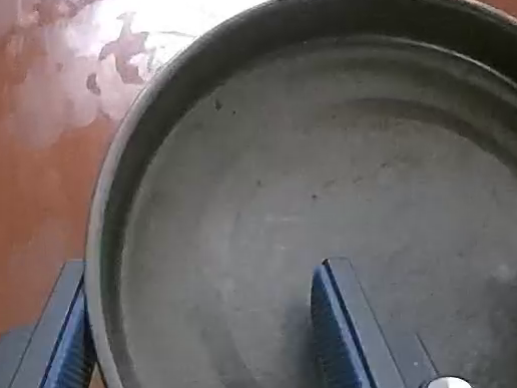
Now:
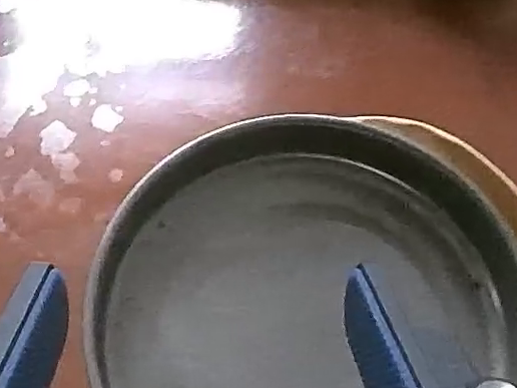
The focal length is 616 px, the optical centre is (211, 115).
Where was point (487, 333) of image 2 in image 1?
out of view
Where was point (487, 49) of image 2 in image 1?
out of view
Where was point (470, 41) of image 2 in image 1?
out of view
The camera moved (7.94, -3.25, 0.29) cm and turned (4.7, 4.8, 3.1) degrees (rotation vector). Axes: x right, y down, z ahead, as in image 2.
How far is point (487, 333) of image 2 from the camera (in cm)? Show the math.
In image 1: out of view, so can't triangulate
Estimated depth ≈ 17.8 cm
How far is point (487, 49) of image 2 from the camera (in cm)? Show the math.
In image 1: out of view, so can't triangulate
Estimated depth ≈ 32.3 cm
